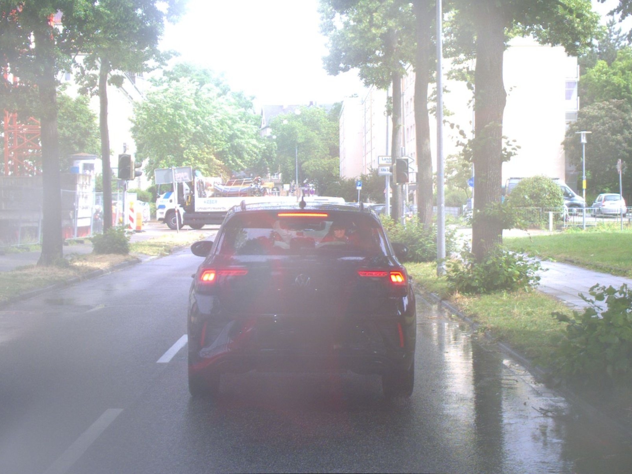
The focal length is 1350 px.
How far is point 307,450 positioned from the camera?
32.0 feet

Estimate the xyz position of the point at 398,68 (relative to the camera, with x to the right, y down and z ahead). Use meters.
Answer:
(2.74, -5.56, 44.79)

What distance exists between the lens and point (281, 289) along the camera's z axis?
32.1 feet

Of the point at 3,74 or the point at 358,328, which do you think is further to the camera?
the point at 3,74

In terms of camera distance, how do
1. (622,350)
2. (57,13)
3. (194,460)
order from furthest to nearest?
(57,13), (622,350), (194,460)

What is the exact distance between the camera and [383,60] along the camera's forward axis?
154 ft

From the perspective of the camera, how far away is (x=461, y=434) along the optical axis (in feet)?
32.0

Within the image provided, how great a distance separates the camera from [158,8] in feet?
102

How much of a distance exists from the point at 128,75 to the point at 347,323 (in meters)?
28.5

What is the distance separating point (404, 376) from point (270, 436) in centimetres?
106

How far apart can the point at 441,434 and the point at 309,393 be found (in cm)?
100

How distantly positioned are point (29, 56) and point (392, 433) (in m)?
20.5

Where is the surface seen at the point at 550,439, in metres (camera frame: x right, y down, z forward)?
(1.76, 1.51, 10.15)

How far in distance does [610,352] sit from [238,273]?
2.77 metres

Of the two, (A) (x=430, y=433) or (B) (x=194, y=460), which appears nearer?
(B) (x=194, y=460)

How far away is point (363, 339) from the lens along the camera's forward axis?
9.81 metres

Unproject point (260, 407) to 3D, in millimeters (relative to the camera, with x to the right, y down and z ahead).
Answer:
(-401, 1215, 9730)

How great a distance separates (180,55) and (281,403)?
26.6 m

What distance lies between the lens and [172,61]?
3540 centimetres

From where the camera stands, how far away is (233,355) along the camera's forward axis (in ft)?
32.3

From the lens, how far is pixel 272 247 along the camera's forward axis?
9.82m

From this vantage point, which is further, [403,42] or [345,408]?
[403,42]

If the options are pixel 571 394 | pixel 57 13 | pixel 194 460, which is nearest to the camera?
pixel 194 460
